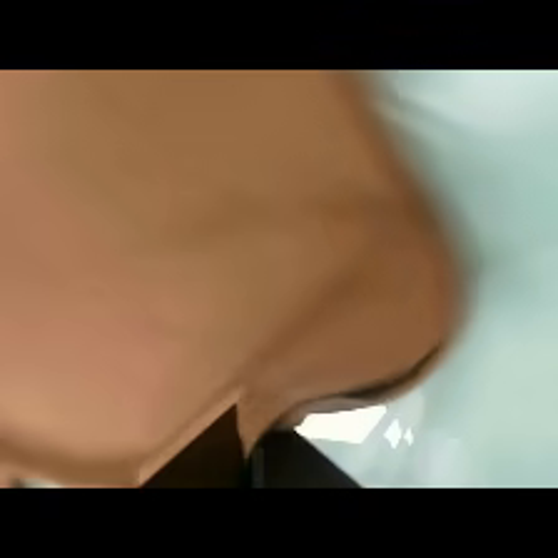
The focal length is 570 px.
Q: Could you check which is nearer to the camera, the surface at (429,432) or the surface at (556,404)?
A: The surface at (556,404) is closer.
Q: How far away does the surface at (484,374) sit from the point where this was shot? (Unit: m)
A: 0.170 meters.
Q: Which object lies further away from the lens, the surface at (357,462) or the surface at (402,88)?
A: That would be the surface at (357,462).
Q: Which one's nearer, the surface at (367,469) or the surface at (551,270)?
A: The closer one is the surface at (551,270).
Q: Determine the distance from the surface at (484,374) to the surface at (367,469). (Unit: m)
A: 0.071 meters
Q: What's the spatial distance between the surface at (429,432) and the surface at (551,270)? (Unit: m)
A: ~0.077 meters
